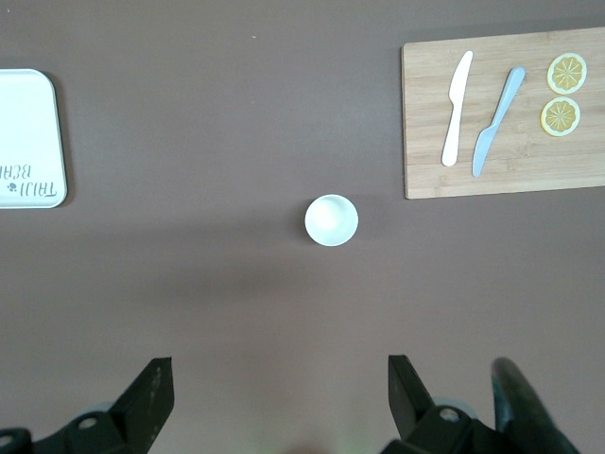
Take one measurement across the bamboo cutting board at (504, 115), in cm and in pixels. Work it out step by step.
True span ≈ 23.7 cm
Edge pixels: (499, 36), (510, 192)
Apparent span = √((510 - 499)² + (192 - 36)²) = 156 px
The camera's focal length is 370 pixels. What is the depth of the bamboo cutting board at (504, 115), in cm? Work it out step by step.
Distance from the camera = focal length · true span / apparent span = 370 · 23.7 / 156 = 56.2 cm
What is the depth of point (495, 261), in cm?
61.8
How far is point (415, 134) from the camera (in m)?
0.575
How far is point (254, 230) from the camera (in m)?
0.620
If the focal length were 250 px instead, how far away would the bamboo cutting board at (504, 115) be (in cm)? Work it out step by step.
Distance from the camera = focal length · true span / apparent span = 250 · 23.7 / 156 = 38.0 cm
